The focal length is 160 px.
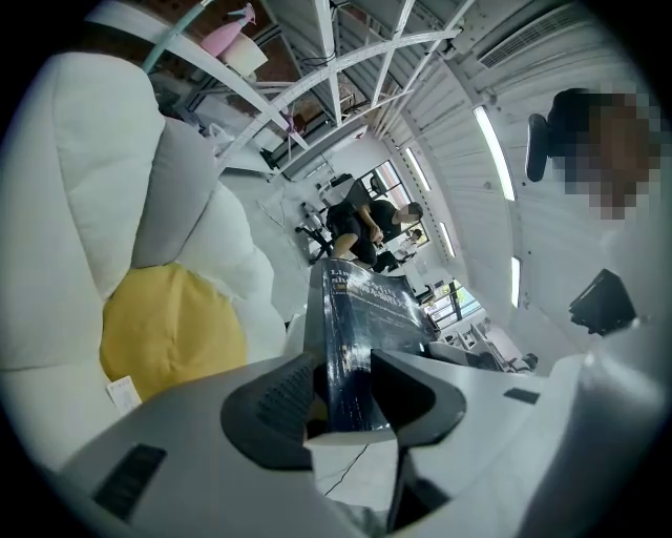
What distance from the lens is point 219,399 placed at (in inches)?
1.78
